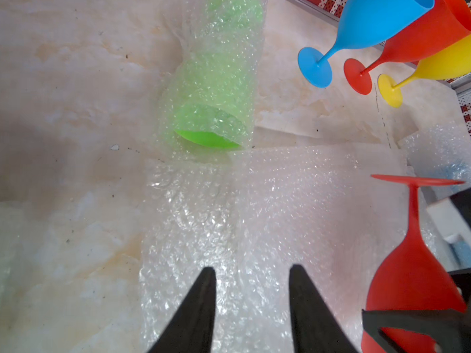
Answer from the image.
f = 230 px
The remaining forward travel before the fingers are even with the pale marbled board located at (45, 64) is 17.1 cm.
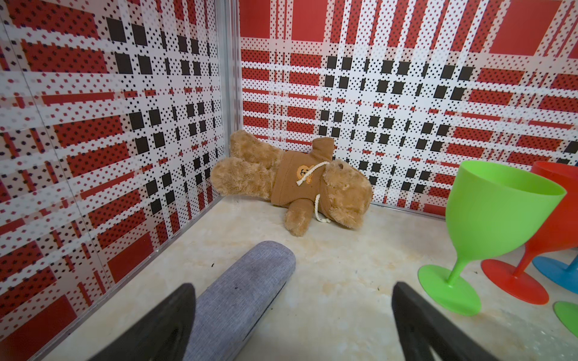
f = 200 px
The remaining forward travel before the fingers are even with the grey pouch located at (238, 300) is 7.3 cm.
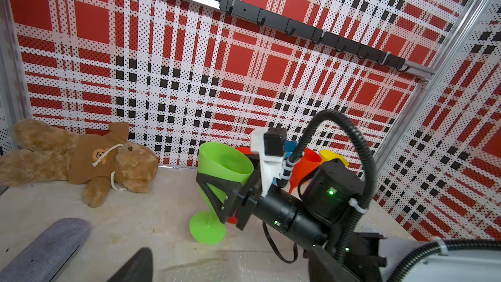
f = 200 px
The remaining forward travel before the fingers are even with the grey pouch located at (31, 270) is 12.5 cm.
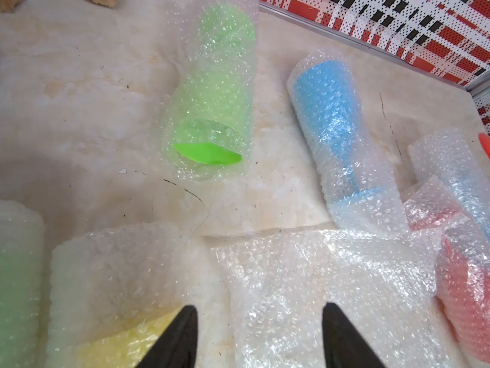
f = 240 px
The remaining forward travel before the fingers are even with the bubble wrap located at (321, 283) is 14.4 cm.
